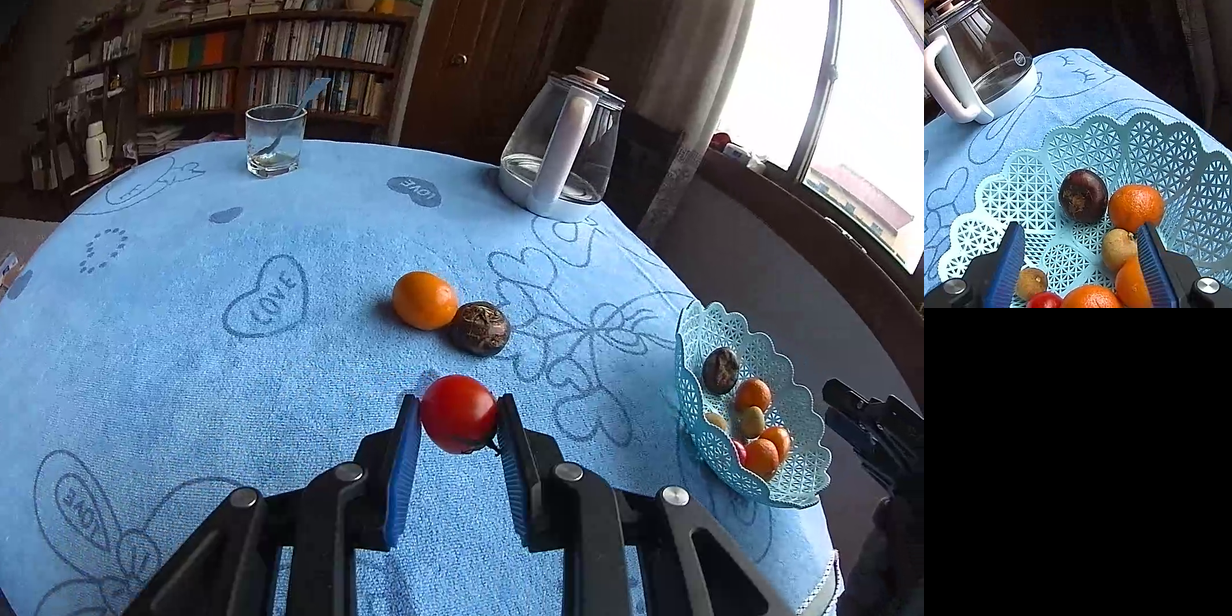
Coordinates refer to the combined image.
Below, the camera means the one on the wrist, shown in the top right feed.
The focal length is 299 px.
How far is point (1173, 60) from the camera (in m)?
1.07
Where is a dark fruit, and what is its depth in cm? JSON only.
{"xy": [1083, 195], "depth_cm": 22.6}
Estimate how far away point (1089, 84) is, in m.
0.41
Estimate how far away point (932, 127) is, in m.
0.57
